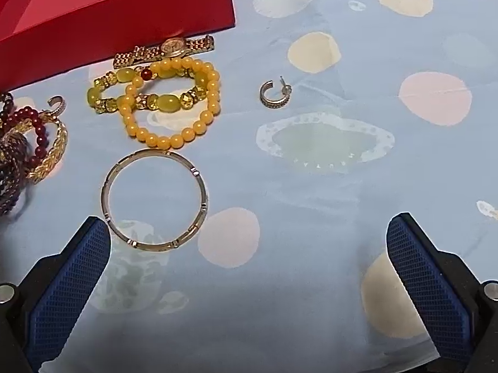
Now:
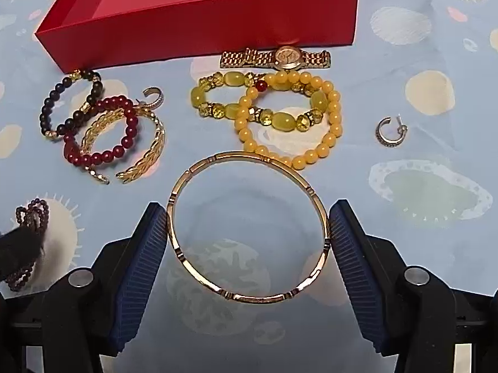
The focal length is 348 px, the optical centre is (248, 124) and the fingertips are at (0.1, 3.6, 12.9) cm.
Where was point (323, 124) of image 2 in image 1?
[205, 100]
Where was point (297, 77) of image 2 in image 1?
[179, 63]
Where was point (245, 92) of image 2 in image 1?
[132, 82]
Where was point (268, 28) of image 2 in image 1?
[152, 24]
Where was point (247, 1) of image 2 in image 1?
[127, 0]
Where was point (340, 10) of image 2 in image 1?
out of view
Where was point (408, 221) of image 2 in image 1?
[301, 171]
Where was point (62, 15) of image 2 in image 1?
out of view
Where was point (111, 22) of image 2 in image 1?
[16, 40]
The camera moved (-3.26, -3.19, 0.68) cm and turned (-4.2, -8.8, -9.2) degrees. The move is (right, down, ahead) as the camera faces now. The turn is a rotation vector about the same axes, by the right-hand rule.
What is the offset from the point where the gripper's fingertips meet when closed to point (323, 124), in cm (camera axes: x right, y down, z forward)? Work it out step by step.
In image 1: (205, 100)
Lens distortion: small
With the camera's turn undone = (205, 100) rotated by (4.2, 8.8, 9.2) degrees = (265, 72)
Disparity in x = 265 - 323 = -58 px
Pixels from centre = 265 - 248 = 17 px
Depth = (focal length * move right - pixels from centre * move ahead) / disparity = (348 * (-3.26) - 17 * 0.68) / (-58) = (-1134.48 - 11.56) / (-58) = -1146.04 / (-58) = 19.8 cm
Right of the camera = (x - centre x) * depth / focal length = (323 - 248) * 19.8 / 348 = 4.3 cm
Down from the camera = (y - centre y) * depth / focal length = (124 - 124) * 19.8 / 348 = 0.0 cm
Offset = (right, down, depth) - fingertips = (4.3, 0.0, 19.8) - (0.1, 3.6, 12.9) = (4.2, -3.6, 6.9) cm
Between the fingers? no
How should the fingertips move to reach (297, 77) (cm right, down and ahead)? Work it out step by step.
In image 1: (179, 63)
Lens distortion: small
With the camera's turn undone = (179, 63) rotated by (4.2, 8.8, 9.2) degrees = (245, 32)
Disparity in x = 245 - 297 = -52 px
Pixels from centre = 245 - 248 = -3 px
Depth = (focal length * move right - pixels from centre * move ahead) / disparity = (348 * (-3.26) - (-3) * 0.68) / (-52) = (-1134.48 - (-2.04)) / (-52) = -1132.44 / (-52) = 21.8 cm
Right of the camera = (x - centre x) * depth / focal length = (297 - 248) * 21.8 / 348 = 3.1 cm
Down from the camera = (y - centre y) * depth / focal length = (77 - 124) * 21.8 / 348 = -2.9 cm
Offset = (right, down, depth) - fingertips = (3.1, -2.9, 21.8) - (0.1, 3.6, 12.9) = (3.0, -6.5, 8.9) cm
Between the fingers? no
